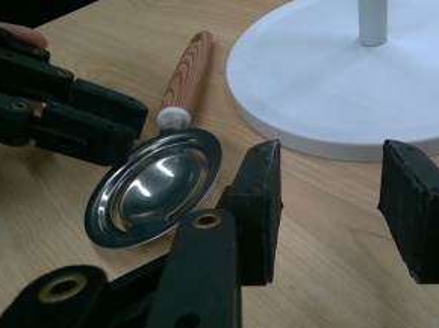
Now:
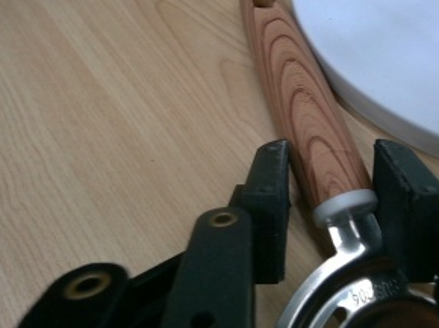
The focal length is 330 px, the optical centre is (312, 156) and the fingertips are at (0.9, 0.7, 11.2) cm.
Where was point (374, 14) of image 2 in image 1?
[281, 80]
